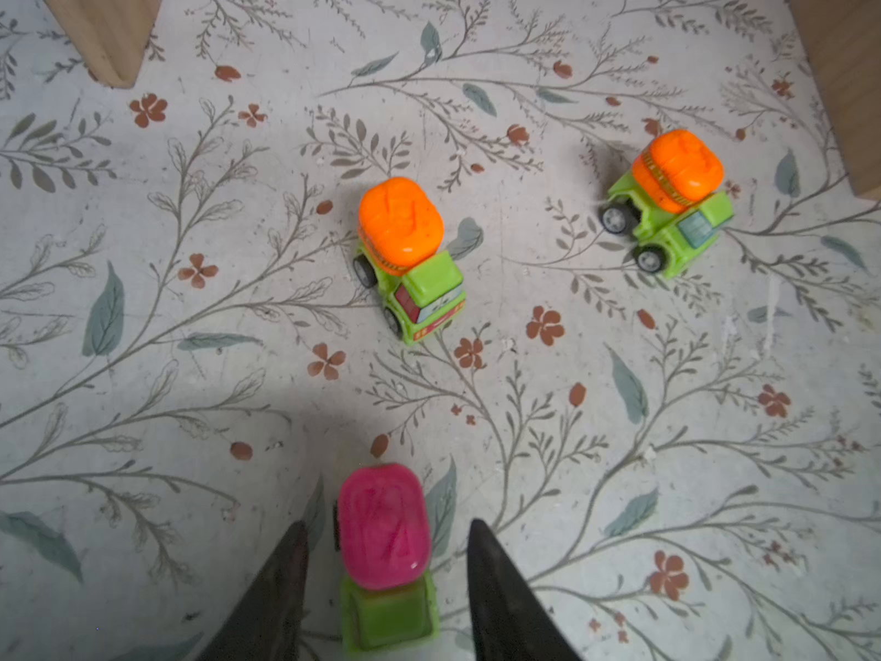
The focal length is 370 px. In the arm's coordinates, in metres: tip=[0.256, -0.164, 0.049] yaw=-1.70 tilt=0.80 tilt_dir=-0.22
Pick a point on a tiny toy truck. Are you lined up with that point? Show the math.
Tiny toy truck: at (663, 207)
Where the gripper would land if lowered straight down: (372, 523)
Error right in the image ~ 0.118 m
Error up in the image ~ 0.113 m
Image right, in the arm's axes = (cos(yaw), sin(yaw)) = (cos(-1.70), sin(-1.70)) = (-0.129, -0.992)
Image up, in the arm's axes = (-sin(yaw), cos(yaw)) = (0.992, -0.129)
Move = error right * image right + error up * image up = 0.118 * (-0.129, -0.992) + 0.113 * (0.992, -0.129) = (0.097, -0.132) m
New position = tip + move = (0.256, -0.164) + (0.097, -0.132) = (0.353, -0.296) m
Length of the move = sqrt(0.097**2 + (-0.132)**2) = 0.164 m
Lined up (within 0.02 m)? 0.164 >= 0.02, so no
